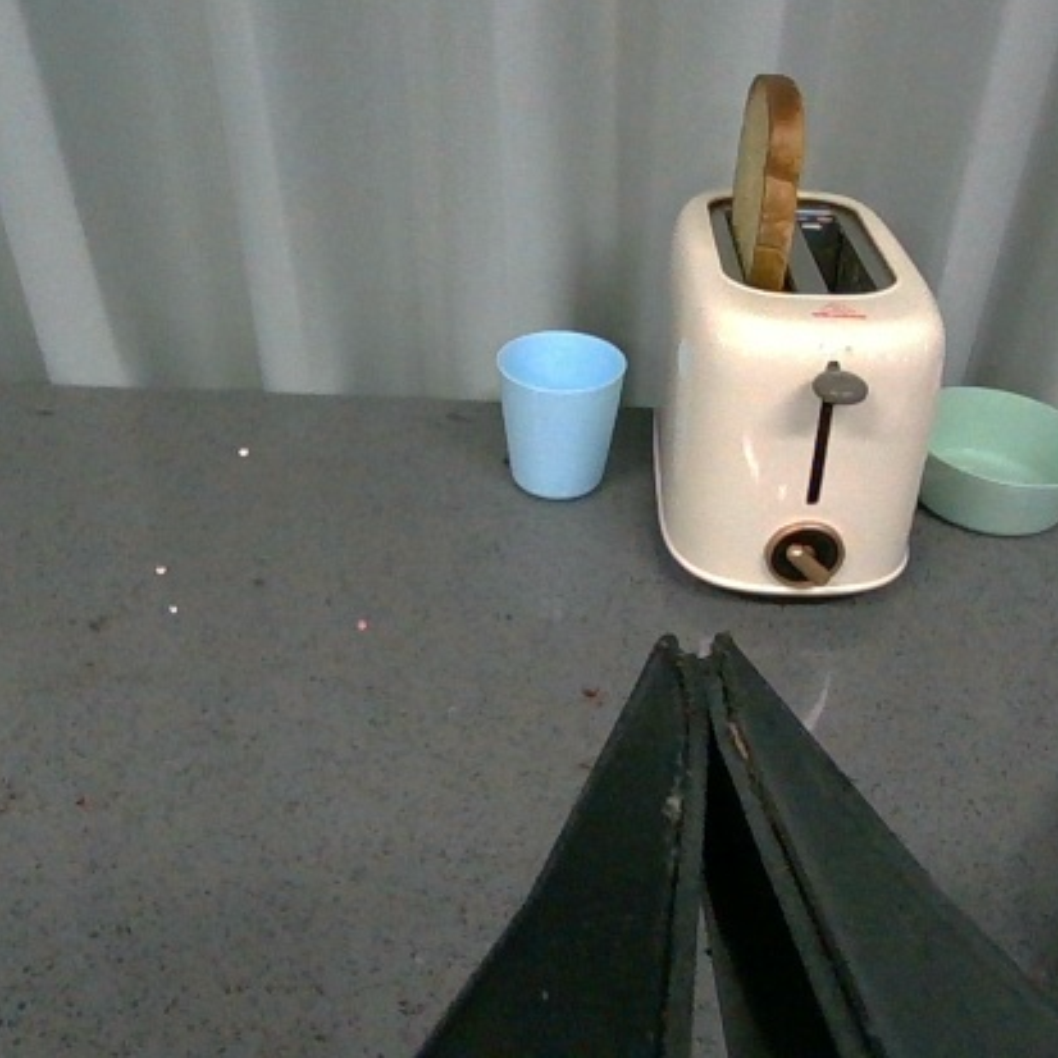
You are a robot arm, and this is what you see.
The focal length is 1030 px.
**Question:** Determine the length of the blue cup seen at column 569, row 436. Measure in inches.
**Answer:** 4.1

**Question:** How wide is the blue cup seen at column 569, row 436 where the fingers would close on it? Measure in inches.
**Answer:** 2.6

